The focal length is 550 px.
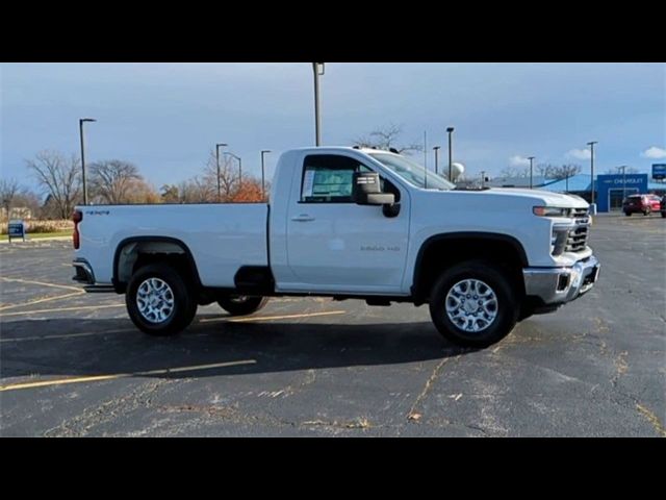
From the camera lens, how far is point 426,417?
13.2ft

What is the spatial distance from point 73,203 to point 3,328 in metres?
60.1

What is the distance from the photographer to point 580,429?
373cm

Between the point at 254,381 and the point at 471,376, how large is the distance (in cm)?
198

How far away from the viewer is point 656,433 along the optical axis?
3.64 metres

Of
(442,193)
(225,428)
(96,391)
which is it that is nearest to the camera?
(225,428)

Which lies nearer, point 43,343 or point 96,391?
point 96,391

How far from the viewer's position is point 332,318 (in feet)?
25.5

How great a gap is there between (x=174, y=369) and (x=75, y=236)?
2.73 metres

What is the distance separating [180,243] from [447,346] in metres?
3.39

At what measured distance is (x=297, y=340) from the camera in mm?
6484

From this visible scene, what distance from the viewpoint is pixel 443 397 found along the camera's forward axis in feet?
14.5

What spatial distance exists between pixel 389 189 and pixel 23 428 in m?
4.00

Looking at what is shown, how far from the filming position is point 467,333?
571 centimetres

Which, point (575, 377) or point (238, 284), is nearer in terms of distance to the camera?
point (575, 377)

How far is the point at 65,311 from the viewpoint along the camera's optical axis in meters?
8.71

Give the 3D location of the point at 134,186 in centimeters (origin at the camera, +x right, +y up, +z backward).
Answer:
(-2112, 671, -5812)

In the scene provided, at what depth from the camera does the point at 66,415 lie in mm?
4238

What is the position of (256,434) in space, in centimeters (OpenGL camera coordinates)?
(-53, -128, -379)

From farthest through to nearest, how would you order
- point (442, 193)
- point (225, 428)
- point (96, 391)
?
point (442, 193) > point (96, 391) > point (225, 428)

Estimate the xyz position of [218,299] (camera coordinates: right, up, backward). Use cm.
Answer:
(-152, -65, -719)

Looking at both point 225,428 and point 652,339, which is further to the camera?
point 652,339

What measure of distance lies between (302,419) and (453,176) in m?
18.3
